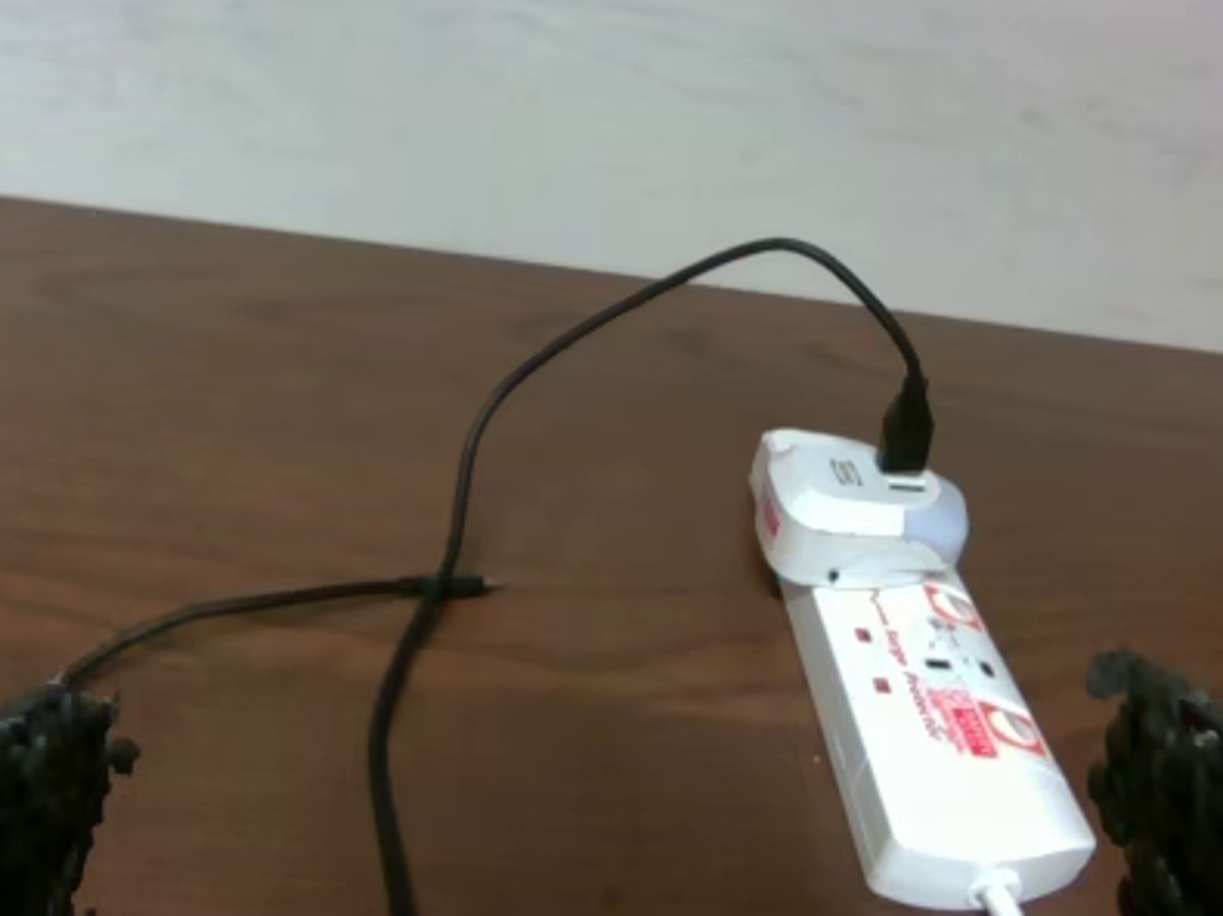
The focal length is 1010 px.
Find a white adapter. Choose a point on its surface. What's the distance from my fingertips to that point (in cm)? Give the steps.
Where the fingertips would meet: at (580, 779), depth ≈ 9.5 cm
White adapter: at (973, 837), depth ≈ 26.1 cm
Ahead = object depth - fingertip depth = 26.1 - 9.5 = 16.6 cm
Right of the fingertips ≈ 10.3 cm
Down from the fingertips ≈ 7.7 cm
Total distance = √(ahead² + right² + down²) = √(16.6² + 10.3² + 7.7²) = 21.0 cm
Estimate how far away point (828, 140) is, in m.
0.560
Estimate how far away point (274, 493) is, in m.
0.385
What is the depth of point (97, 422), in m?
0.409
